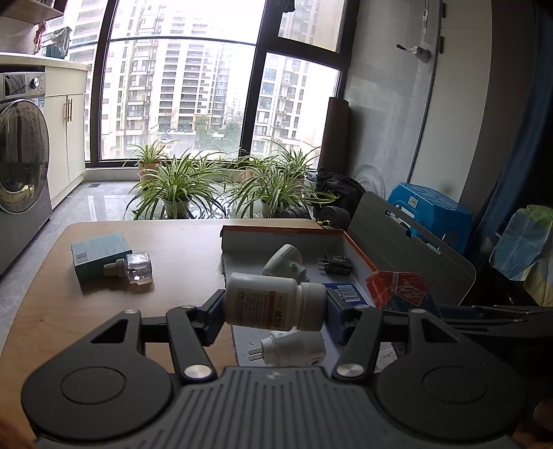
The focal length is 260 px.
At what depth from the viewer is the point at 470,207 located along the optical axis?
838 mm

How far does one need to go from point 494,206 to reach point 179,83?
1.963m

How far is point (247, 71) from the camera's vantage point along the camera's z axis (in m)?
1.607

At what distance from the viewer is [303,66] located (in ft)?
5.489

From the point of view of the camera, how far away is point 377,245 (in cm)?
90.5

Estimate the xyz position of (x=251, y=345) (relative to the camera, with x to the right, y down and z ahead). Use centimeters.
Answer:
(-2.8, 12.6, 27.9)

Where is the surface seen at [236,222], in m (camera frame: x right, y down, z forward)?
(-0.084, -0.028, 0.546)

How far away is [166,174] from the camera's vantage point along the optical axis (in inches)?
49.37

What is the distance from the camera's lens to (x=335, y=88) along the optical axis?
181.5 cm

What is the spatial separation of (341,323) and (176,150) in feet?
6.379

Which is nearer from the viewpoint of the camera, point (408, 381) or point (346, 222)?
point (408, 381)

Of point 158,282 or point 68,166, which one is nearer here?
point 158,282

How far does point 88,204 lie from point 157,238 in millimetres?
1246

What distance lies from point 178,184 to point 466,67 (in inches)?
61.05

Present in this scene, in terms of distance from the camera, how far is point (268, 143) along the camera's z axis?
192.3 centimetres

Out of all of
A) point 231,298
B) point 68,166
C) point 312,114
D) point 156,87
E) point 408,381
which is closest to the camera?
point 408,381

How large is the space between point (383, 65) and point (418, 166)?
31.21 inches

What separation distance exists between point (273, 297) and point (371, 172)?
1.643 meters

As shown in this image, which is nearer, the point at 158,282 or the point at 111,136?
the point at 158,282

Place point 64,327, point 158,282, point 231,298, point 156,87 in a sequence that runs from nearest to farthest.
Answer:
point 231,298, point 64,327, point 158,282, point 156,87

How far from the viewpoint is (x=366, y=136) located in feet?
5.277

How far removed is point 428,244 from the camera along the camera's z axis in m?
0.711

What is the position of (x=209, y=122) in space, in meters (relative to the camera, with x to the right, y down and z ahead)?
(-0.488, -0.836, 1.728)
